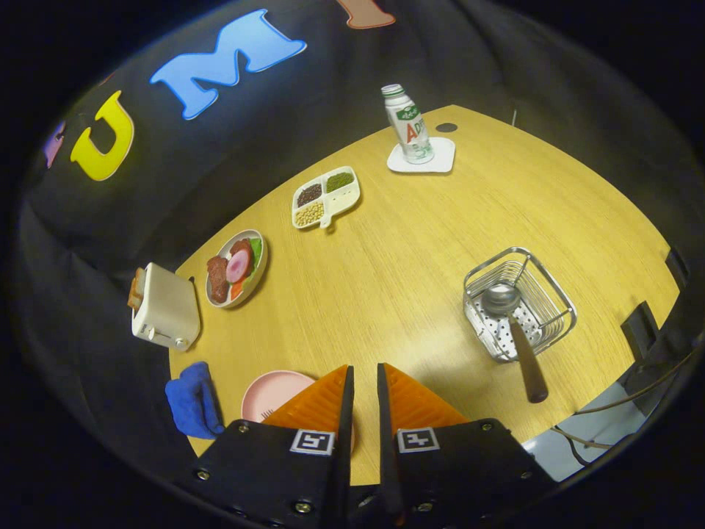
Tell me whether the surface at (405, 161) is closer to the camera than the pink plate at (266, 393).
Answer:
no
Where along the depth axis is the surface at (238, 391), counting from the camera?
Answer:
about 34.5 centimetres
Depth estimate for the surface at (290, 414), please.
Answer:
about 8.2 centimetres
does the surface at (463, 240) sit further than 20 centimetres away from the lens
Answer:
yes
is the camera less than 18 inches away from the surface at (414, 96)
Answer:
no
